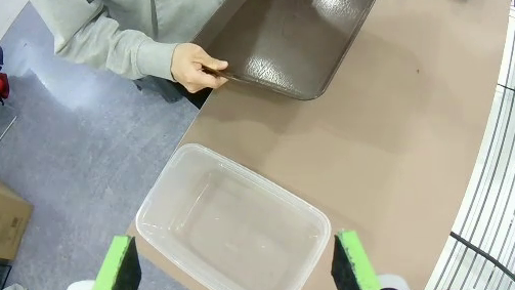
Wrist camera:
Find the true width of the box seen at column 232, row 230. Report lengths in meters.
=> 0.218 m
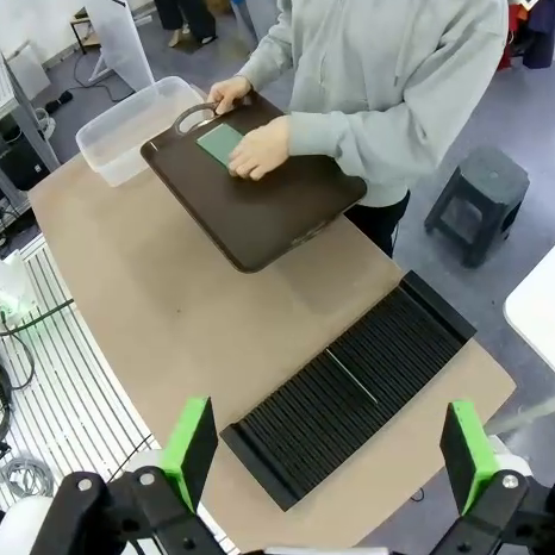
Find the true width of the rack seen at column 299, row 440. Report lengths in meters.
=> 0.175 m
